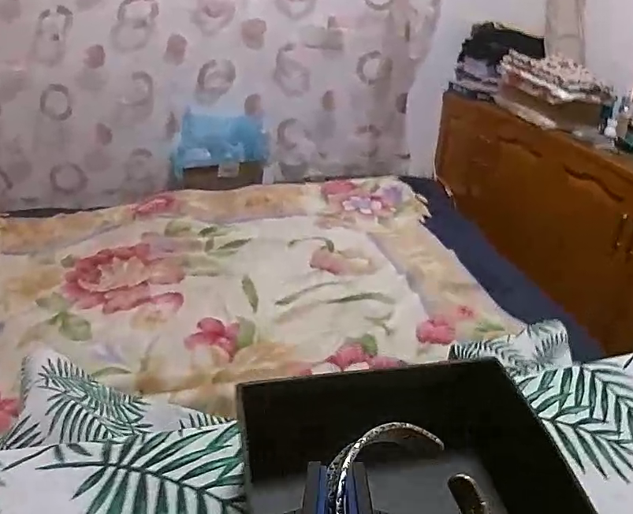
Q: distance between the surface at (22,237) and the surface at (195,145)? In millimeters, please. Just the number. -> 915
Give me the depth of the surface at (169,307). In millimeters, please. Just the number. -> 853
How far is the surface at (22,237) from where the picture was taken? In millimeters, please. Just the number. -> 1076
